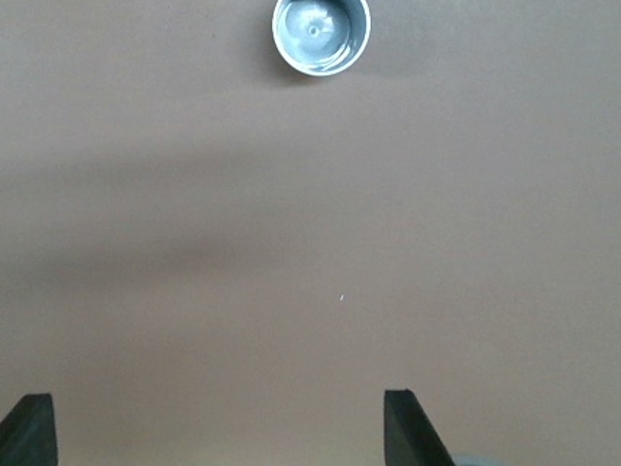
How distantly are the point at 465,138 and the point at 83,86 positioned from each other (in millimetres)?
401

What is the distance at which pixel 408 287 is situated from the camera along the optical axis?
636 mm

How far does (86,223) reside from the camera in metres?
0.598

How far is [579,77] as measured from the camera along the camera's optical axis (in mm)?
579

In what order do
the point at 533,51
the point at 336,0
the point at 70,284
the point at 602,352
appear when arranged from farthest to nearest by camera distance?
the point at 602,352 > the point at 70,284 > the point at 533,51 > the point at 336,0

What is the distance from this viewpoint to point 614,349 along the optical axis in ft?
2.195

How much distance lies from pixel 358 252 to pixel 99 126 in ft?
1.015

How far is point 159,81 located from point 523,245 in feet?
1.393

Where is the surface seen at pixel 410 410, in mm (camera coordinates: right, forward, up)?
(24, 140, -42)

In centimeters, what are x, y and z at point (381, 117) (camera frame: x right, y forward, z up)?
(7.2, 58.2, 11.9)

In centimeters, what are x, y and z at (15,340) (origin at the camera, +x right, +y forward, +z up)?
(-34.6, 63.5, -12.7)

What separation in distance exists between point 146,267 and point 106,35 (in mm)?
252

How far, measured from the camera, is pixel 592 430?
2.290 feet

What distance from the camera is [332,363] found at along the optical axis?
25.93 inches

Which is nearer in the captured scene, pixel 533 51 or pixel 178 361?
pixel 533 51

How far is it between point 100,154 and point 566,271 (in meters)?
0.521

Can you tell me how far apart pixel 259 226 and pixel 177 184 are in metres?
0.100

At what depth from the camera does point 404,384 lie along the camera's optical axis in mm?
670

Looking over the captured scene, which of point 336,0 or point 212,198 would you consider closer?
point 336,0

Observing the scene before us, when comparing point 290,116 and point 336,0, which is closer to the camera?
point 336,0

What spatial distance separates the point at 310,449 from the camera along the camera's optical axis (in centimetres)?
69.0

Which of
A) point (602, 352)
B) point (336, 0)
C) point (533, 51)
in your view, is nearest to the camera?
point (336, 0)

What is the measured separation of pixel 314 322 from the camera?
64.3 cm
